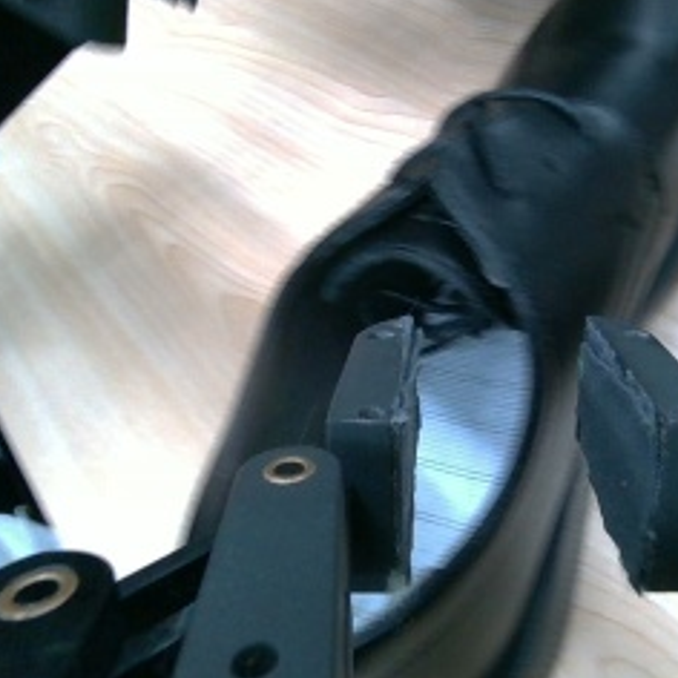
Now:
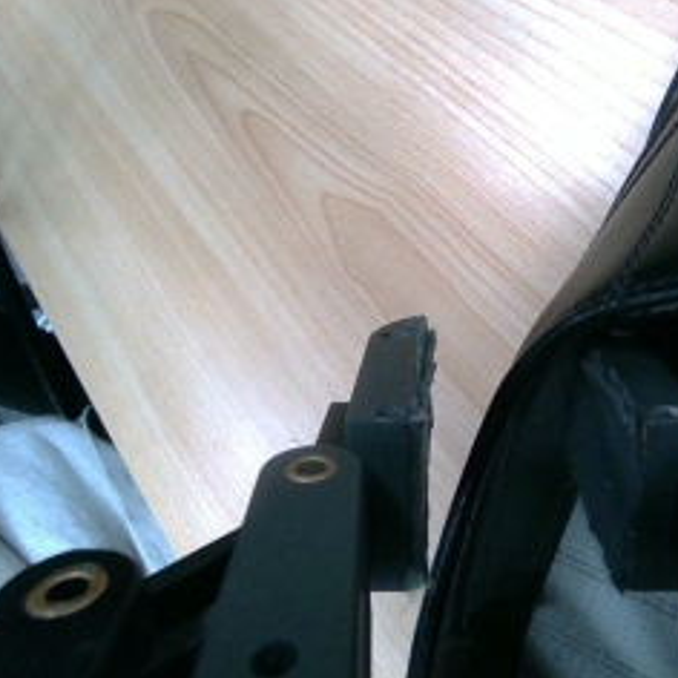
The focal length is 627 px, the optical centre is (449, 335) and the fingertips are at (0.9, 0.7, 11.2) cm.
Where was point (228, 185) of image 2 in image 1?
[153, 297]
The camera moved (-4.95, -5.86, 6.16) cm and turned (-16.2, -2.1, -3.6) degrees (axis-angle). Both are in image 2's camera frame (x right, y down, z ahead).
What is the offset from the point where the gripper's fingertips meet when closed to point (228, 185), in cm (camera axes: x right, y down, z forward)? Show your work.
In image 1: (153, 297)
Lens distortion: small
Without the rotation = (153, 297) rotated by (16.2, 2.1, 3.6) degrees = (172, 94)
Shift in y = 94 - 185 = -91 px
Pixels from centre = 94 - 335 = -241 px
Depth = (focal length * move down - pixels from centre * move ahead) / shift = (627 * (-5.86) - (-241) * 6.16) / (-91) = (-3674.22 - (-1484.56)) / (-91) = -2189.66 / (-91) = 24.1 cm
Right of the camera = (x - centre x) * depth / focal length = (228 - 449) * 24.1 / 627 = -8.5 cm
Down from the camera = (y - centre y) * depth / focal length = (185 - 335) * 24.1 / 627 = -5.8 cm
From the fingertips = (right, down, depth) - fingertips = (-8.5, -5.8, 24.1) - (0.9, 0.7, 11.2) = (-9.4, -6.5, 12.9) cm
Between the fingers? no
